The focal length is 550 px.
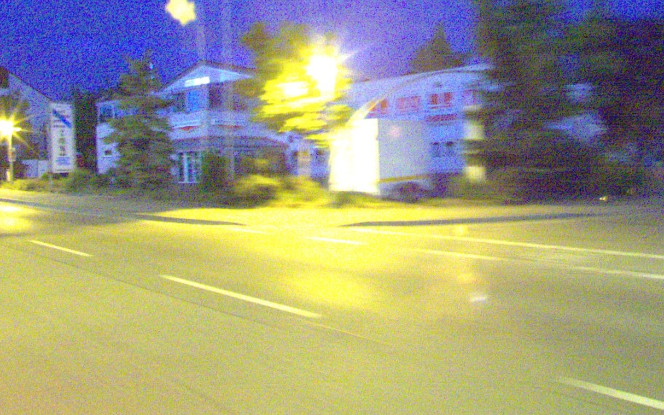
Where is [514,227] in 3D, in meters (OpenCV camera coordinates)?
(3.89, 0.43, 11.33)

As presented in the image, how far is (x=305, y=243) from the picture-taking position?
10635 mm

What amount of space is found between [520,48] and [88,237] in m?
13.2

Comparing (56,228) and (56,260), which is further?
(56,228)

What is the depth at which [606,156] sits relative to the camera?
49.8 feet

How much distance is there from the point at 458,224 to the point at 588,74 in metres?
6.38

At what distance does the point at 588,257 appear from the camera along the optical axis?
25.9 feet

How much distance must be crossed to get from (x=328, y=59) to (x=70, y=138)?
22888mm

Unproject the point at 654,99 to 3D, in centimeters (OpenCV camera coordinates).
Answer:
(1111, -360, 1758)

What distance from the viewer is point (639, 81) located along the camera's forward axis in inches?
665

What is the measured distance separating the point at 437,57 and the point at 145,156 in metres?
52.0

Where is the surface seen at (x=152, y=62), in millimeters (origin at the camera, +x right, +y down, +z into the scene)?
(-7680, -6118, 24120)

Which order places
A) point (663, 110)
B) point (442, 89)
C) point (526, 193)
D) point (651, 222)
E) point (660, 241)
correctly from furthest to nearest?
point (442, 89) → point (663, 110) → point (526, 193) → point (651, 222) → point (660, 241)

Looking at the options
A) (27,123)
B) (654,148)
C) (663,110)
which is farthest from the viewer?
(27,123)

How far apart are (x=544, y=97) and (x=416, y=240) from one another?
266 inches

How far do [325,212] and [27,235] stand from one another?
6.97 m

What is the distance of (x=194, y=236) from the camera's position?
12.2m

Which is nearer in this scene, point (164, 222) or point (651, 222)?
point (651, 222)

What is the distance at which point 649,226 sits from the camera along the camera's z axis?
10.6m

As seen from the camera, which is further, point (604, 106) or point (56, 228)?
point (604, 106)

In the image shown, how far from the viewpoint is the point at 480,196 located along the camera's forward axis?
15.4m

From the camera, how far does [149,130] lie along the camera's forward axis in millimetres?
23524

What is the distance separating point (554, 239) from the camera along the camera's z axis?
31.6ft
